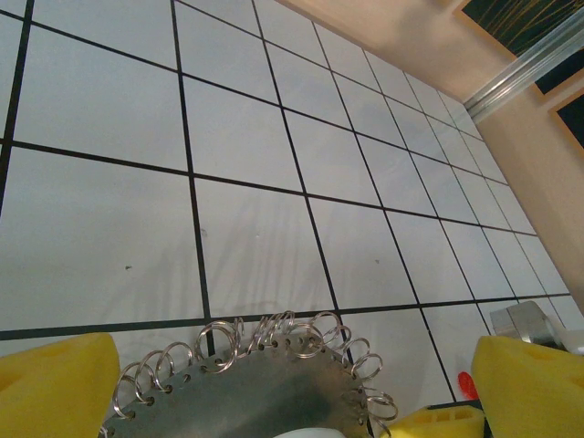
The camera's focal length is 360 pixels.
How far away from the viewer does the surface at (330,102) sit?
The camera is 407 mm from the surface at (330,102).
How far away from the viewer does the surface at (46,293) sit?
The camera is 164 mm from the surface at (46,293).
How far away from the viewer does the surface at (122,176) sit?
The camera is 215 mm from the surface at (122,176).
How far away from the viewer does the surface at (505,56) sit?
The camera is 676 mm from the surface at (505,56).
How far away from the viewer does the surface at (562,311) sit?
The camera is 496 mm from the surface at (562,311).
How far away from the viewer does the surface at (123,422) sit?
The camera is 153 mm from the surface at (123,422).
